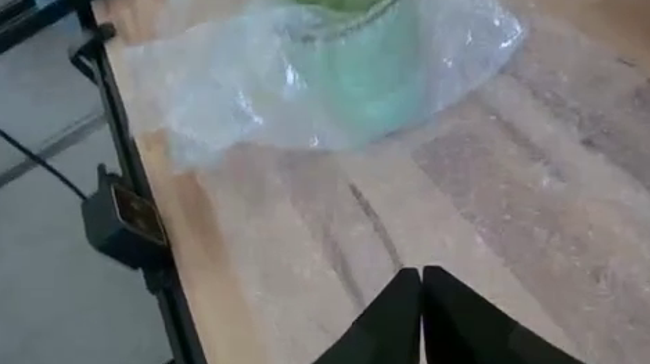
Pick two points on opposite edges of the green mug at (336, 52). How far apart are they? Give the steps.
Actual size: about 8.0 cm
Edges: (289, 58), (419, 42)
Apparent size = sqrt((419 - 289)^2 + (58 - 42)^2) = 131 px
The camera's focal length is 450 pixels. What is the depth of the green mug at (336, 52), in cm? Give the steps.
Distance = focal length * actual size / apparent size = 450 * 8.0 / 131 = 27.5 cm
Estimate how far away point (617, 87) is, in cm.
30.6
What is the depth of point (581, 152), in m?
0.289
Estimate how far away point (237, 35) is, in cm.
25.7
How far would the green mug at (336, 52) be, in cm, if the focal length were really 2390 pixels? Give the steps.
Distance = focal length * actual size / apparent size = 2390 * 8.0 / 131 = 146.0 cm
